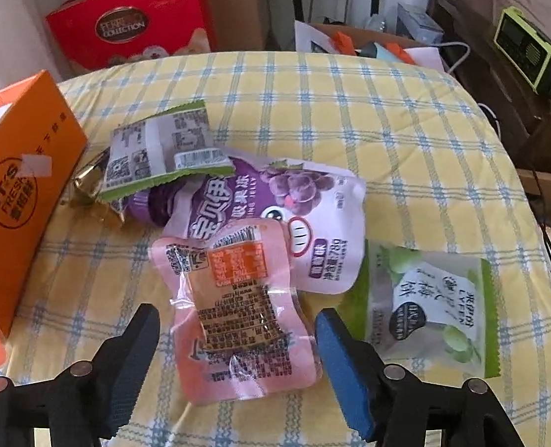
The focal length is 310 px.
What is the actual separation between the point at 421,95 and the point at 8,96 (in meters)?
0.345

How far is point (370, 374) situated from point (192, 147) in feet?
0.415

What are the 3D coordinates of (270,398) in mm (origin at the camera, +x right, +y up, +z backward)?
(0, -76, -117)

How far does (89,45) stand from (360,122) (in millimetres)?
581

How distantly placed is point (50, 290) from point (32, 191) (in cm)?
6.6

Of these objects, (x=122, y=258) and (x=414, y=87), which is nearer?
(x=122, y=258)

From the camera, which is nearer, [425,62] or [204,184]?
[204,184]

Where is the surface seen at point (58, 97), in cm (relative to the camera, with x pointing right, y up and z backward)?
(-15.0, 9.2, -16.2)

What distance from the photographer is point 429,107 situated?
220 millimetres

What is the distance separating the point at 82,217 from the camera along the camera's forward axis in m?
0.170

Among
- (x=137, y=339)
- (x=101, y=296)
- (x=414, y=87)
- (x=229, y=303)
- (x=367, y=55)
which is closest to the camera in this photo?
(x=137, y=339)

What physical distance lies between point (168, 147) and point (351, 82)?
0.570 feet

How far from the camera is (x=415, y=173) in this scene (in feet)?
0.599

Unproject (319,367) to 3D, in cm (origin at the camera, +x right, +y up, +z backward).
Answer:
(2.0, -5.9, -11.6)

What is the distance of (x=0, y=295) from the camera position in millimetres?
119

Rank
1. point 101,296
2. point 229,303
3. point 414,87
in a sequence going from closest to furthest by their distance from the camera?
point 229,303 < point 101,296 < point 414,87

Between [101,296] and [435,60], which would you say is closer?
[101,296]

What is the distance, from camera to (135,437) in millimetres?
103

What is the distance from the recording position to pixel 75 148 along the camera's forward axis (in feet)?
0.626

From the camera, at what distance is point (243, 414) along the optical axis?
112mm

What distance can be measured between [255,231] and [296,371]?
0.061 meters

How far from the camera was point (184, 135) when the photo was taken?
0.148m

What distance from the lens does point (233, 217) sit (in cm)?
14.5
